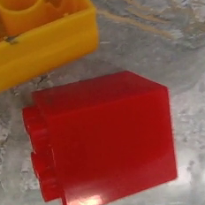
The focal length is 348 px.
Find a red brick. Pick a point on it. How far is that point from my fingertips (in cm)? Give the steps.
Where the fingertips would meet: pixel (116, 184), depth ≈ 9.3 cm
Red brick: pixel (103, 143), depth ≈ 10.2 cm
Ahead = object depth − fingertip depth = 10.2 − 9.3 = 0.9 cm
Right of the fingertips ≈ -0.4 cm
Down from the fingertips ≈ -0.9 cm
Distance = √(ahead² + right² + down²) = √(0.9² + (-0.4)² + (-0.9)²) = 1.3 cm
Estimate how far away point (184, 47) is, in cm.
14.4
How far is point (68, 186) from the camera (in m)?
0.100
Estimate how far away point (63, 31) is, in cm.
9.0
